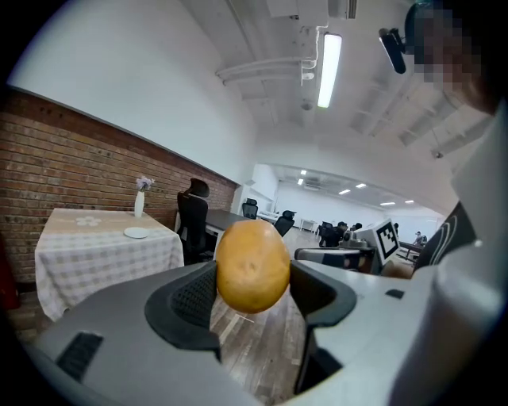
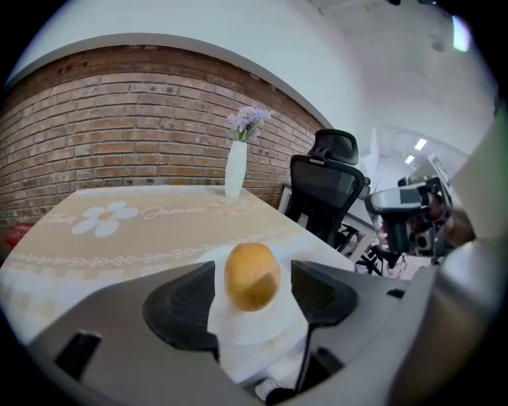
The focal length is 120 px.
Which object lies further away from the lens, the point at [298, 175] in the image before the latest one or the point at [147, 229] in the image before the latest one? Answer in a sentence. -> The point at [298, 175] in the image before the latest one is further away.
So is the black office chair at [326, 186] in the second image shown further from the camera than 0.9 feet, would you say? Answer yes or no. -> Yes.
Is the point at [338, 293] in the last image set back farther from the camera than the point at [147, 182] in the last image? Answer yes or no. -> No.
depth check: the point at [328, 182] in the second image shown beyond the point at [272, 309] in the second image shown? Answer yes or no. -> Yes.
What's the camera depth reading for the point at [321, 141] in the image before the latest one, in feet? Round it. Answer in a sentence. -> It's about 8 feet away.
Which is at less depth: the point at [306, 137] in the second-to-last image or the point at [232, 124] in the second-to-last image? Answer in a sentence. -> That's the point at [232, 124] in the second-to-last image.
